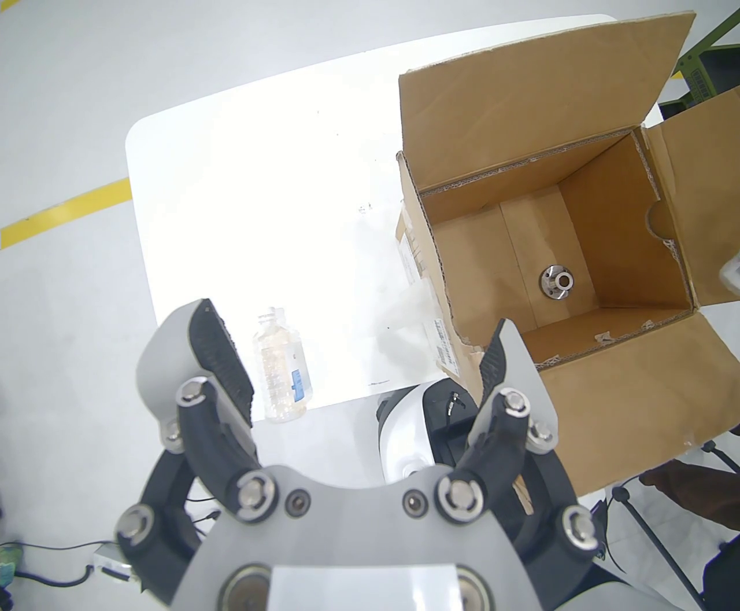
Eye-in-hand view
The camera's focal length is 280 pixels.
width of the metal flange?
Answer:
The true width of the metal flange is 2.0 in.
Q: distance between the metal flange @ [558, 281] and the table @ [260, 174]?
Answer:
The distance separating the metal flange and the table is roughly 21.1 in.
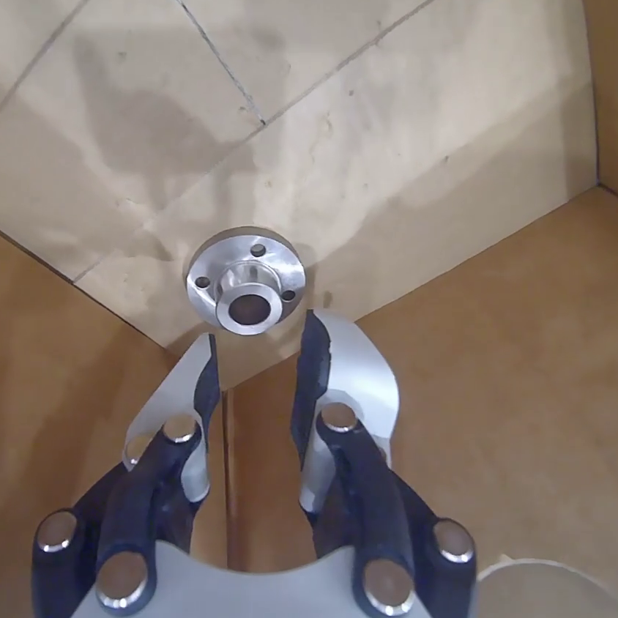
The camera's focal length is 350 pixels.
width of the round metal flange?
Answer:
The true width of the round metal flange is 2.1 in.
